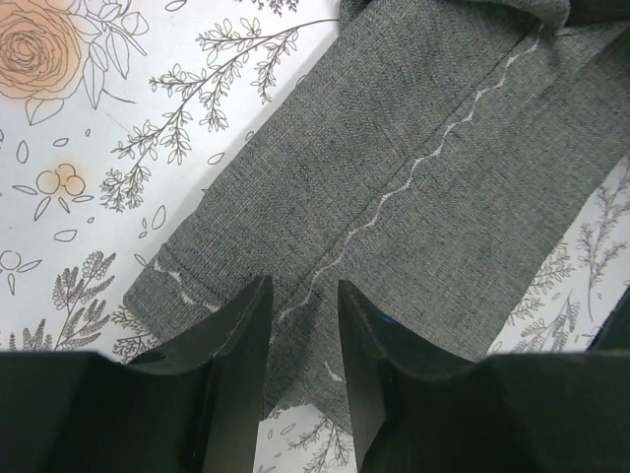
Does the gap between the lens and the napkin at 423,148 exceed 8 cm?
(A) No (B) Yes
B

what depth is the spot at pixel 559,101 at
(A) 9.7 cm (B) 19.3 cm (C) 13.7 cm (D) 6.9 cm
B

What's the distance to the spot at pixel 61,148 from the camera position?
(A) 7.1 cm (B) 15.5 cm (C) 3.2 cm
B

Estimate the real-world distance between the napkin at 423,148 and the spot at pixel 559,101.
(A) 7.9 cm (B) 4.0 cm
A

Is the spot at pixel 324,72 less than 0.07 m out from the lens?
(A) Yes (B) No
B

